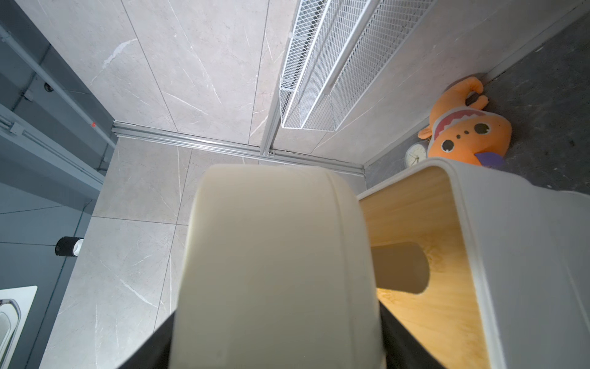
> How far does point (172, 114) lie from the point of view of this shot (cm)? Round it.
about 65 cm
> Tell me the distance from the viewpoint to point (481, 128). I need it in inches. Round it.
about 14 in
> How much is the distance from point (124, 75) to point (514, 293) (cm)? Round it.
about 73 cm
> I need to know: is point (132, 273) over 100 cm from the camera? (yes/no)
no
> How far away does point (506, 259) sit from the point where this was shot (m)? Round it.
about 0.10 m
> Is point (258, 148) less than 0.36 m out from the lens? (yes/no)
no
